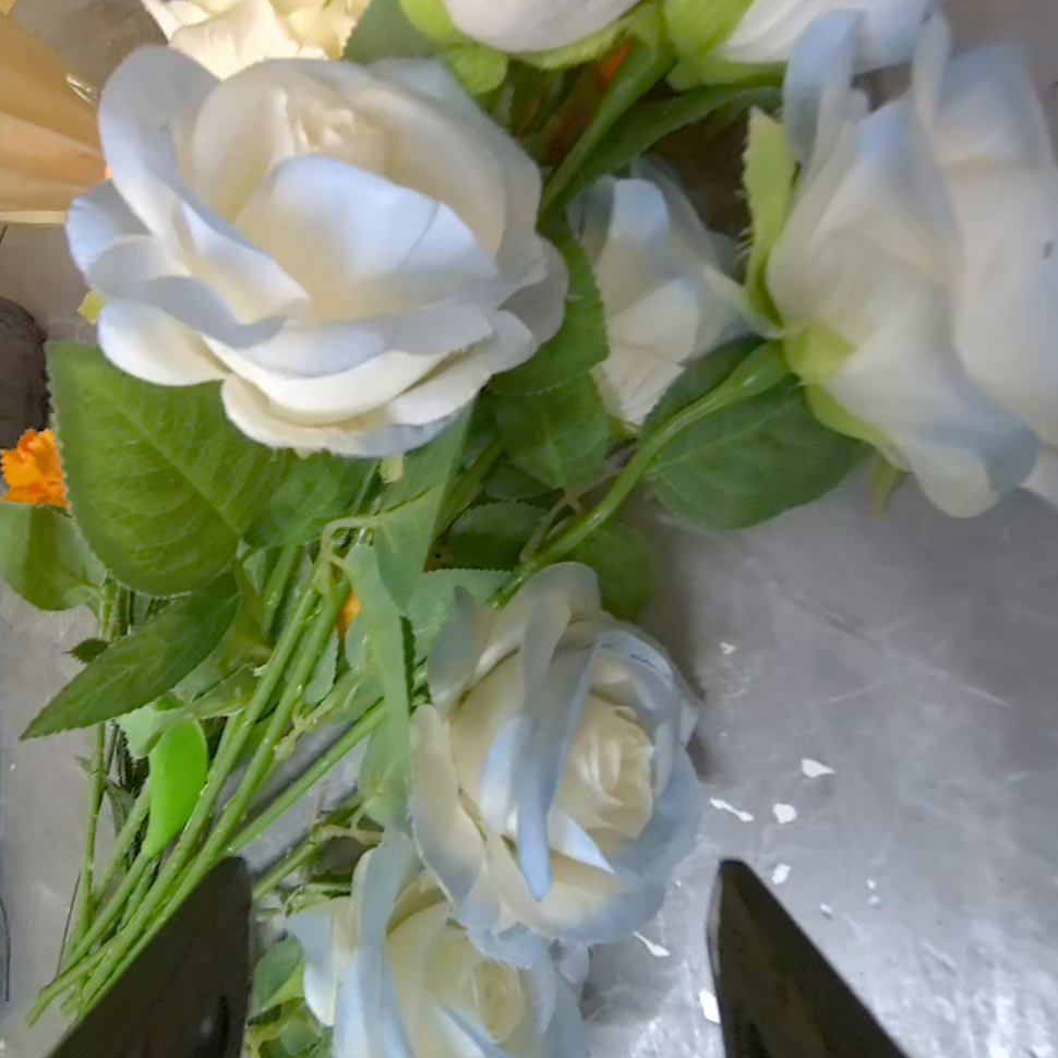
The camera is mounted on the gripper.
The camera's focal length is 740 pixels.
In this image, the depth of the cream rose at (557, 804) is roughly 15 centimeters.
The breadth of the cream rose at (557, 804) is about 6 centimeters.
